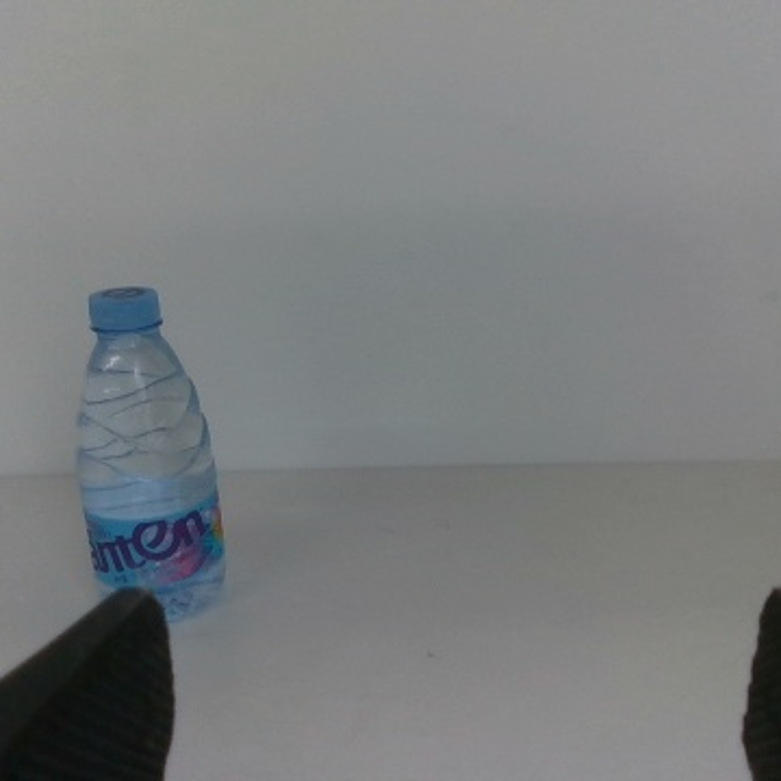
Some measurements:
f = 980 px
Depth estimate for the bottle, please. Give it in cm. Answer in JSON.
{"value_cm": 46.5}
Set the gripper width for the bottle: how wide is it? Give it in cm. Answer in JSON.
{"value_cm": 6.3}
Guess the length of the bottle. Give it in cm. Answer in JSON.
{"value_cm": 16.5}
